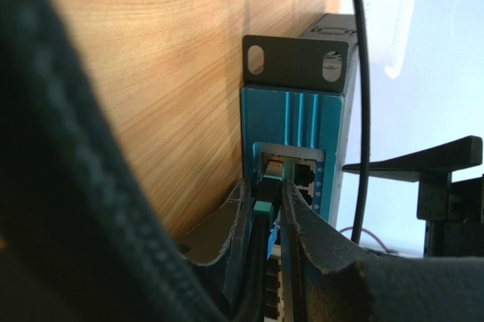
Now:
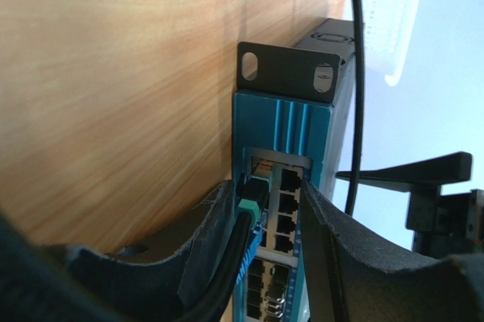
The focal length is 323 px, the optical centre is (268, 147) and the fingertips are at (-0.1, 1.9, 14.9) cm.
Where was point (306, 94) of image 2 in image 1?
[315, 84]
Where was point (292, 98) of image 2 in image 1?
[301, 89]
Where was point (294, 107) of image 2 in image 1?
[304, 98]
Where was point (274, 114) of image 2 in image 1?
[283, 107]
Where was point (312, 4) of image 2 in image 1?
[310, 0]
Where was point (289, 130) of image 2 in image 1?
[300, 122]
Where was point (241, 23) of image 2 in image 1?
[240, 27]
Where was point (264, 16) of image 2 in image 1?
[263, 17]
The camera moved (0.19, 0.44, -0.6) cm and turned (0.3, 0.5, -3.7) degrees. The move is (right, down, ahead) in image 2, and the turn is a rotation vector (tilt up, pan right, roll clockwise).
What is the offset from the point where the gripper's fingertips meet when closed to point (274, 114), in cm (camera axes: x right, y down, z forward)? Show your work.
Match in image 1: (283, 107)
Lens distortion: small
Without the rotation = (283, 107) rotated by (-0.3, -0.5, 3.7) degrees = (283, 110)
Shift in x = 283 − 274 = 9 px, too small to triangulate
Depth by eye ≈ 13.5 cm
Right of the camera = (x − centre x) × depth ÷ focal length = (274 − 268) × 13.5 ÷ 323 = 0.3 cm
Down from the camera = (y − centre y) × depth ÷ focal length = (114 − 147) × 13.5 ÷ 323 = -1.4 cm
From the fingertips = (right, down, depth) − fingertips = (0.3, -1.4, 13.5) − (-0.1, 1.9, 14.9) = (0.4, -3.3, -1.4) cm
Between the fingers? no
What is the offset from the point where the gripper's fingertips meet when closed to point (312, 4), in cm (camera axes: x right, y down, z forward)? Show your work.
Match in image 1: (310, 0)
Lens distortion: small
Without the rotation = (310, 0) rotated by (-0.3, -0.5, 3.7) degrees = (316, 5)
Shift in x = 316 − 312 = 4 px, too small to triangulate
Depth by eye ≈ 28.0 cm
Right of the camera = (x − centre x) × depth ÷ focal length = (312 − 268) × 28.0 ÷ 323 = 3.8 cm
Down from the camera = (y − centre y) × depth ÷ focal length = (4 − 147) × 28.0 ÷ 323 = -12.4 cm
From the fingertips = (right, down, depth) − fingertips = (3.8, -12.4, 28.0) − (-0.1, 1.9, 14.9) = (3.9, -14.3, 13.1) cm
Between the fingers? no
